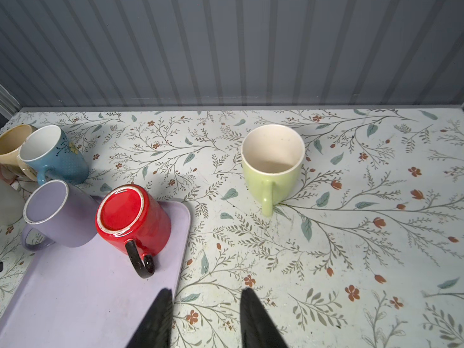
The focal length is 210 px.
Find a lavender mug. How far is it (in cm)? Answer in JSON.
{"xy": [60, 209], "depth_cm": 31.9}
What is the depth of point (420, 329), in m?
0.24
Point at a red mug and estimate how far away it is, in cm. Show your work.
Location: (132, 220)
Edges: (106, 195), (160, 251)
Apparent size = √((160 − 106)² + (251 − 195)²) = 78 px
True size ≈ 11.3 cm
Distance = focal length × true size ÷ apparent size = 210 × 11.3 ÷ 78 = 30.4 cm
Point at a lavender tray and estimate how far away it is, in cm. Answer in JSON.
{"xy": [81, 300], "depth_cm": 32.8}
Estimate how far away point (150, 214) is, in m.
0.30
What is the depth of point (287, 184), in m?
0.28
